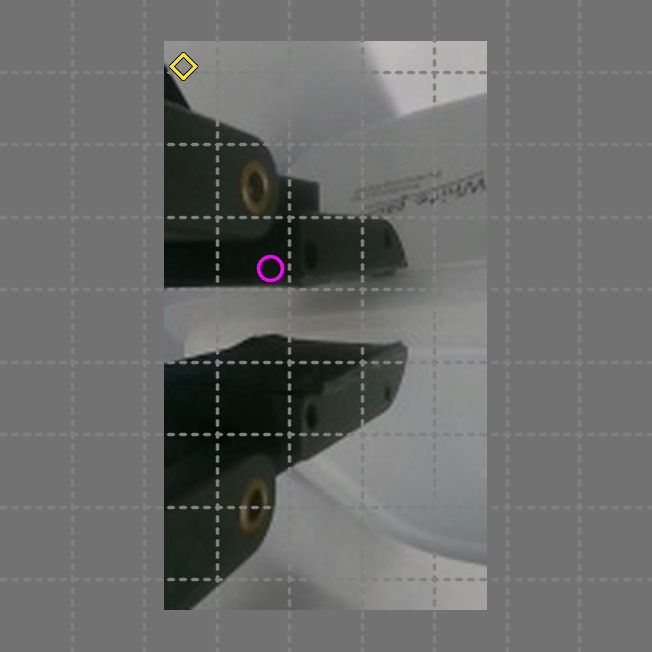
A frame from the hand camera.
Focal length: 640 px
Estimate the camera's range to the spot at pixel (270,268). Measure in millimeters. 81
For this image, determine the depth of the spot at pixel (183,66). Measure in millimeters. 148
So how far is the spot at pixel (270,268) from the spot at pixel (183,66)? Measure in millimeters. 91
